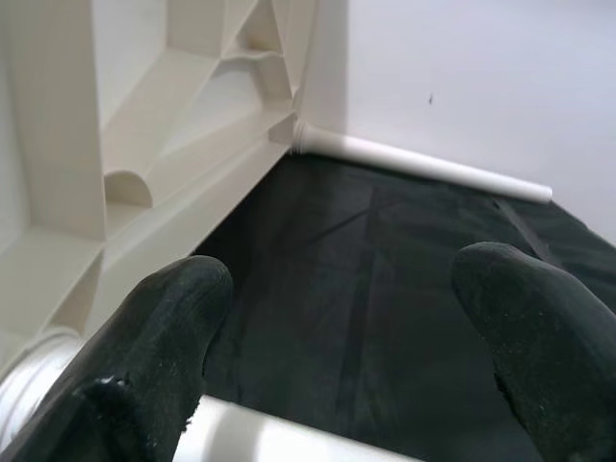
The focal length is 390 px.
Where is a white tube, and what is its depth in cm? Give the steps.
Location: (311, 139)
Edges: (294, 137), (552, 194)
Apparent size = √((552 - 294)² + (194 - 137)²) = 264 px
Physical size ≈ 41.8 cm
Distance from the camera = focal length × physical size / apparent size = 390 × 41.8 / 264 = 61.7 cm
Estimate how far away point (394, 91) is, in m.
0.565
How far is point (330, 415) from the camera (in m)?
0.214
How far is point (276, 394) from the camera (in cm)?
22.0
